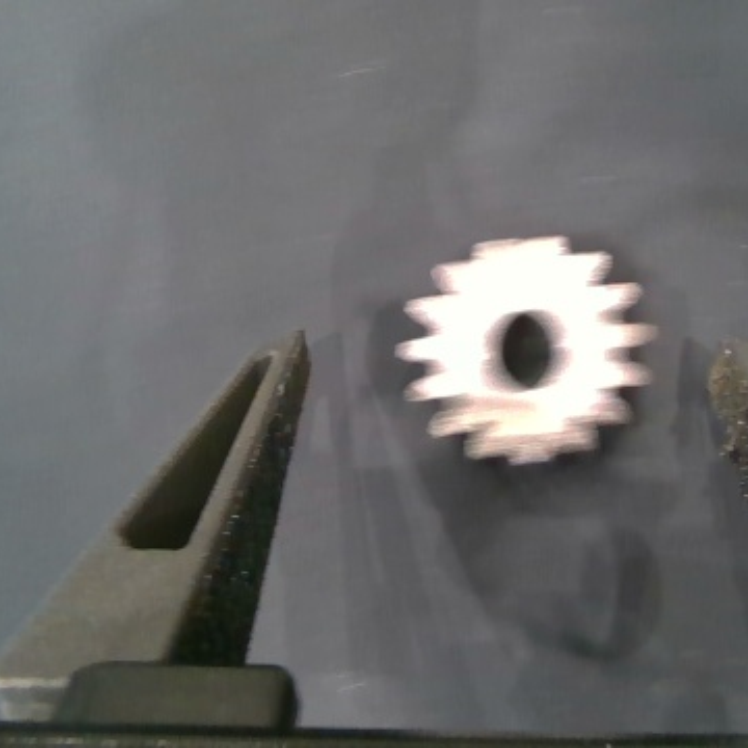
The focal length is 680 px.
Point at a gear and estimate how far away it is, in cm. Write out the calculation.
Location: (524, 287)
Edge pixels: (525, 239), (525, 462)
Apparent size = 462 - 239 = 223 px
Physical size: about 4.7 cm
Distance = focal length * physical size / apparent size = 680 * 4.7 / 223 = 14.3 cm
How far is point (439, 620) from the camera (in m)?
0.16
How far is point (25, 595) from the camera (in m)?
0.16
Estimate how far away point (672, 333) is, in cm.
14.7
